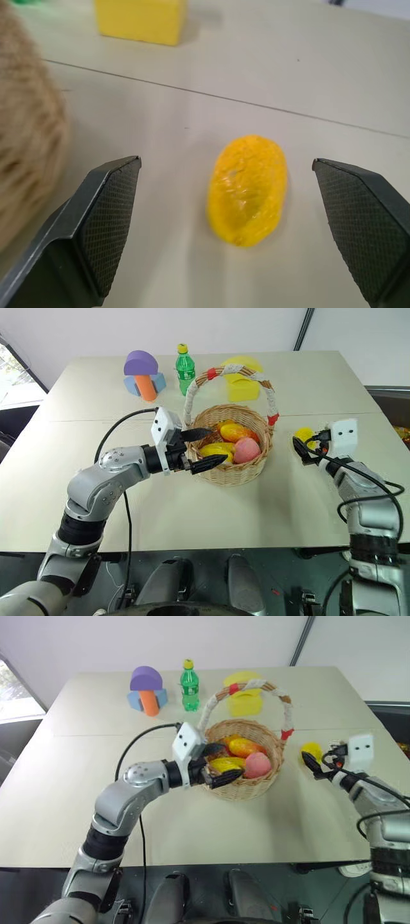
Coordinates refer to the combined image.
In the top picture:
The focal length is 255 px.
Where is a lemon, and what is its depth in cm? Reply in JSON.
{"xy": [248, 189], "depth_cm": 13.9}
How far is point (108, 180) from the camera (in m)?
0.071
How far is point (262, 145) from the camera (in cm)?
15.8
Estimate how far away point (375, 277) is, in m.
0.065
